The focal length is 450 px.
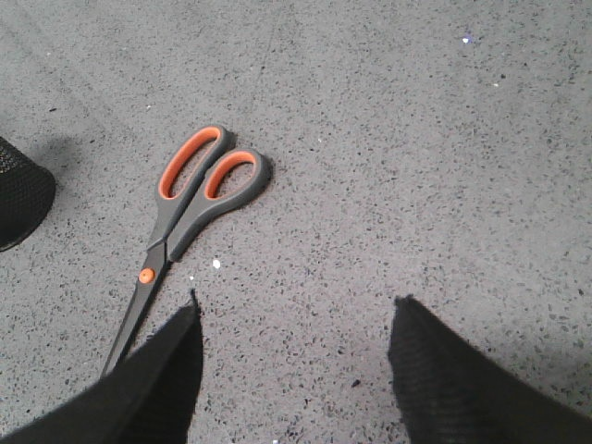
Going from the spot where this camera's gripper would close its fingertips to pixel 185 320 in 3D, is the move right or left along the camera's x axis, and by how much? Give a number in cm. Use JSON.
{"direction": "left", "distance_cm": 2.6}

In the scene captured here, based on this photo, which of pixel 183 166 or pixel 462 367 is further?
pixel 183 166

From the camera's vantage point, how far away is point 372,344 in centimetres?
23.8

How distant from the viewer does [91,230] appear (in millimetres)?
334

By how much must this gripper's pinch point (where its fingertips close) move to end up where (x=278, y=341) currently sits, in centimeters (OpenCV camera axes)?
(-1.2, 4.0, 13.6)

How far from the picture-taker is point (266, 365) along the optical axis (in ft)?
0.813

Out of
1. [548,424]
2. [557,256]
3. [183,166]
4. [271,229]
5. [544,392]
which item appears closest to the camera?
[548,424]

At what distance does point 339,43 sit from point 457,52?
0.092 m

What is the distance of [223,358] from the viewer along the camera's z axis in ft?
0.843

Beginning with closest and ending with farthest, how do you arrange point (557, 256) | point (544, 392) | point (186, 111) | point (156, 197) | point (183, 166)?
point (544, 392) → point (557, 256) → point (156, 197) → point (183, 166) → point (186, 111)

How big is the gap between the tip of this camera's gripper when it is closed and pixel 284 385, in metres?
0.137

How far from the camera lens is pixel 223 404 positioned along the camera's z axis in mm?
244

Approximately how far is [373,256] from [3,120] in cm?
38.6

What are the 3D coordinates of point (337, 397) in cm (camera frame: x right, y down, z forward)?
(1.9, 9.3, 23.0)

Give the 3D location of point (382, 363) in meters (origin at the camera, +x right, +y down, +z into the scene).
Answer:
(0.042, 0.077, 0.232)

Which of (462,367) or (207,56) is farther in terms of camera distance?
(207,56)

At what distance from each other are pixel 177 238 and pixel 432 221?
0.161 metres

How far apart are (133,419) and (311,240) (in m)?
0.213

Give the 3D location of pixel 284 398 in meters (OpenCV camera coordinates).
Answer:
(-0.008, 0.097, 0.237)

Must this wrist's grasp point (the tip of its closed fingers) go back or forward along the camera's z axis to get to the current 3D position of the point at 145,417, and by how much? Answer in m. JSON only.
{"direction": "back", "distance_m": 0.042}

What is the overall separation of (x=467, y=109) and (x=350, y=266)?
5.14 inches

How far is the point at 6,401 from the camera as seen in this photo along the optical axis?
28.3 centimetres

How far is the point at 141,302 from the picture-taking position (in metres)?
0.285

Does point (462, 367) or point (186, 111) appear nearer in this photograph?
point (462, 367)

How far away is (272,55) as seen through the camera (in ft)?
1.237

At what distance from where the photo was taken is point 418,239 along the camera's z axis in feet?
0.852

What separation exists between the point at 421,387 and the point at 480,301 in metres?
0.155
